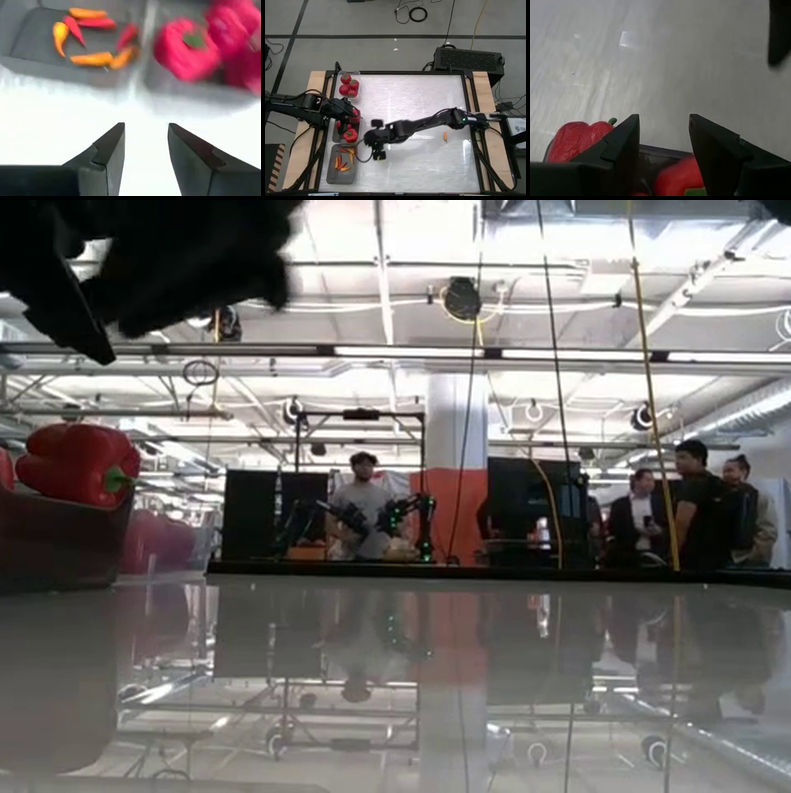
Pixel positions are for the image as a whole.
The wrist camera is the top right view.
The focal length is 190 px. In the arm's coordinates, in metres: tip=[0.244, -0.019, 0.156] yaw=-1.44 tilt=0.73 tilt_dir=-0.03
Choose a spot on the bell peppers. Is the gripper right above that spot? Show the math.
Bell peppers: at (578, 139)
Going straight down, the gripper lands at: (638, 148)
Gap right in the image ≈ -0.056 m
Gap up in the image ≈ -0.003 m
Image right, in the arm's axes = (cos(yaw), sin(yaw)) = (cos(-1.44), sin(-1.44)) = (0.130, -0.991)
Image up, in the arm's axes = (-sin(yaw), cos(yaw)) = (0.991, 0.130)
Move = gap right · image right + gap up · image up = -0.056 · (0.130, -0.991) + (-0.003) · (0.991, 0.130) = (-0.010, 0.055) m
New position = tip + move = (0.244, -0.019) + (-0.010, 0.055) = (0.234, 0.036) m
Distance to move = √((-0.010)² + 0.055²) = 0.056 m
Lined up (within 0.02 m)? 0.056 ≥ 0.02, so no
